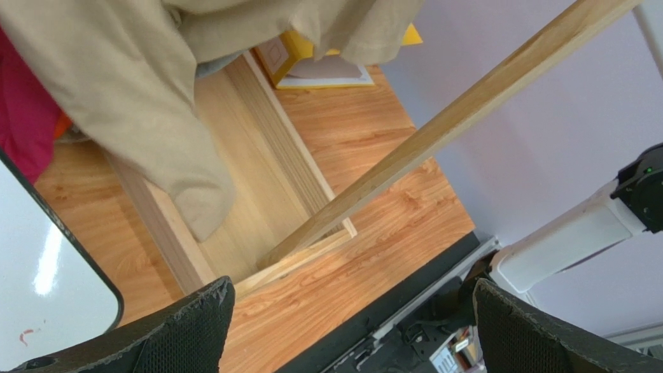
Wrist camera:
What lateral direction should the gripper take to approach the beige t-shirt near <112, 53>? -> left
Considering only straight-line distance, is the whiteboard near <31, 298> within 5.3 inches of the gripper's fingertips? -> No.
To reach the beige t-shirt near <112, 53> in this image, which way should the whiteboard near <31, 298> go vertically? -> up
